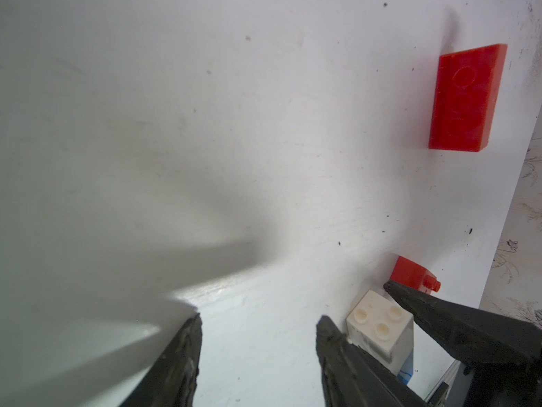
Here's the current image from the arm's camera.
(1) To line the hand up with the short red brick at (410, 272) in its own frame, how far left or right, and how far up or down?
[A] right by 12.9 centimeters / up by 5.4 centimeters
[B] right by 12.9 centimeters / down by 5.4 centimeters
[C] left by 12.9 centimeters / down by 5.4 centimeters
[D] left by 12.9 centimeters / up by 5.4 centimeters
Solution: [B]
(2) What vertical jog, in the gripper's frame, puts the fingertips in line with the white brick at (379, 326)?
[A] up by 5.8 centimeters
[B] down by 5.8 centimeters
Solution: [B]
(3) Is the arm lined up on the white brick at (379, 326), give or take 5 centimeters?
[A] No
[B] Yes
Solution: [A]
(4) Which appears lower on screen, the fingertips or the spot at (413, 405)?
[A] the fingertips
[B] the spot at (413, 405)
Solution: [B]
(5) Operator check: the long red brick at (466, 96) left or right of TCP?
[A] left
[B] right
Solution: [B]
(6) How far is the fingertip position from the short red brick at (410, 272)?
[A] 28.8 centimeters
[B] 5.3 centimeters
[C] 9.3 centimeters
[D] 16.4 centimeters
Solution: [D]
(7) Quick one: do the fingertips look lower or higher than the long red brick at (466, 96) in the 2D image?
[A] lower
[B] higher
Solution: [A]
